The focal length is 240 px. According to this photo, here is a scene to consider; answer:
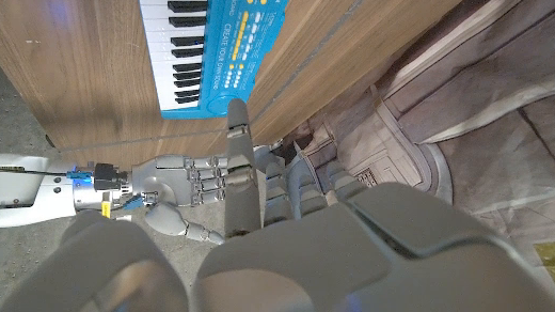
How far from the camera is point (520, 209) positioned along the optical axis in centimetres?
47.3

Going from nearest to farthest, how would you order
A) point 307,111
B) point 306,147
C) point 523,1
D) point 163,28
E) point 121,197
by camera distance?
point 163,28
point 121,197
point 523,1
point 307,111
point 306,147

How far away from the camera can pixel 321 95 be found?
0.713 metres

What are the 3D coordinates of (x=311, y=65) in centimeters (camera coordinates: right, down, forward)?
(6.9, -17.6, 53.0)

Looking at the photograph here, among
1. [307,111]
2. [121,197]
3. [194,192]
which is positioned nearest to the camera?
[121,197]

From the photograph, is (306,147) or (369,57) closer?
(369,57)

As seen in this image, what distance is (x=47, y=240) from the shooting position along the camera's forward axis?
0.589 metres

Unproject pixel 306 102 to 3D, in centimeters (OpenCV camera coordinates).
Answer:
(8.1, -14.4, 72.0)

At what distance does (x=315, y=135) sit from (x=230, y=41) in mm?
603

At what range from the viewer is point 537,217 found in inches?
17.88

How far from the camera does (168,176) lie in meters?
0.380

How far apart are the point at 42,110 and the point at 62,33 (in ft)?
0.575

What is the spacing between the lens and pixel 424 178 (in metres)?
0.623

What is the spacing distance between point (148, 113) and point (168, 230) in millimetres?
244

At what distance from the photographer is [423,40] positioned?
56.5 cm

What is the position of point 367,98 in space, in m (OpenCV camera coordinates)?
(0.235, -0.138, 0.671)

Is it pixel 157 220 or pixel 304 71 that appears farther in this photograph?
pixel 304 71

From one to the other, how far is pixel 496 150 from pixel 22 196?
775mm

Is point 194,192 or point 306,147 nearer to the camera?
point 194,192

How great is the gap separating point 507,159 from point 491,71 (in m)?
0.160

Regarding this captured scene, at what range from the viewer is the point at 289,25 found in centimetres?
38.7

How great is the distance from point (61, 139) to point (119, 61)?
26.2cm

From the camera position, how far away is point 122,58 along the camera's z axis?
1.045ft
